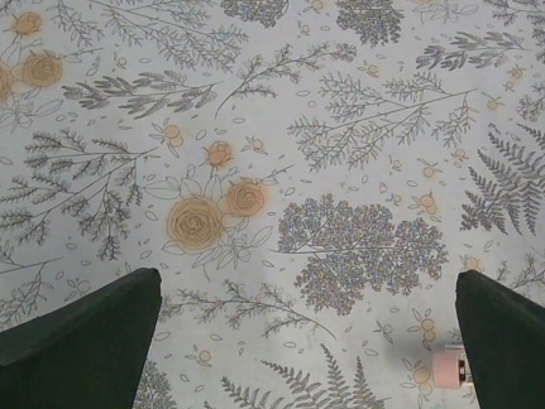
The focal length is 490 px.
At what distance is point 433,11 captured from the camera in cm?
42.2

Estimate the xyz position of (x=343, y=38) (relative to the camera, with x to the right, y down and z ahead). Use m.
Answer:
(0.059, -0.138, 0.407)

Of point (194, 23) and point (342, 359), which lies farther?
point (194, 23)

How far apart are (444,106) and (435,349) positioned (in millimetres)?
196

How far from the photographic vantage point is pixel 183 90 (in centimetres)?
38.4

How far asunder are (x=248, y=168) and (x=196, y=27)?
12.3cm

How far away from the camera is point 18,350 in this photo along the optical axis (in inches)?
3.52

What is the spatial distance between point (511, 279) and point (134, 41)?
346mm

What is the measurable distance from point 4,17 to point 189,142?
6.54 inches

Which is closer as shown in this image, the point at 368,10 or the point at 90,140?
the point at 90,140

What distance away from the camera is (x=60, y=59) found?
38.1 centimetres

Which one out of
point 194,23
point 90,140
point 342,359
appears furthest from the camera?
point 194,23

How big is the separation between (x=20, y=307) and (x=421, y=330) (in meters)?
0.277

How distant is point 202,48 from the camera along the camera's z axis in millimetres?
394

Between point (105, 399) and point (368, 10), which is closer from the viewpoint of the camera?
point (105, 399)

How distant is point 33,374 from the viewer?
87mm

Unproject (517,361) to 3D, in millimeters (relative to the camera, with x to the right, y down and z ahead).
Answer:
(53, 34, 100)

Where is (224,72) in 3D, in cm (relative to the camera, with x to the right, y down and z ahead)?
(-3.7, -10.2, 39.0)

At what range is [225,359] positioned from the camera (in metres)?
0.338

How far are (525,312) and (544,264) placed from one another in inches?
12.54

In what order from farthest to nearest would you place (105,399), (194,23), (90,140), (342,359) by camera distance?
(194,23) → (90,140) → (342,359) → (105,399)

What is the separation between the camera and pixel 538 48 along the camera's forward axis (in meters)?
0.423

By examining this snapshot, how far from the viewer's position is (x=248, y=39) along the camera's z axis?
399 millimetres
